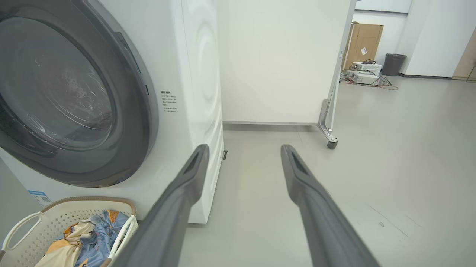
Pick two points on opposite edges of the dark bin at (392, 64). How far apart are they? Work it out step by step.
Real size ≈ 22.3 cm
Opposite edges: (384, 62), (401, 67)
Apparent size = √((401 - 384)² + (67 - 62)²) = 18 px
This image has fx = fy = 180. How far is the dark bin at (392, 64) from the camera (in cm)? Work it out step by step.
Distance = focal length × real size / apparent size = 180 × 22.3 / 18 = 223.0 cm
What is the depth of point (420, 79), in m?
2.370
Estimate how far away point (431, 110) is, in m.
1.469
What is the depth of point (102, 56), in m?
0.299
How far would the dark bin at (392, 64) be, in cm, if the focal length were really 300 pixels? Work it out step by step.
Distance = focal length × real size / apparent size = 300 × 22.3 / 18 = 371.7 cm
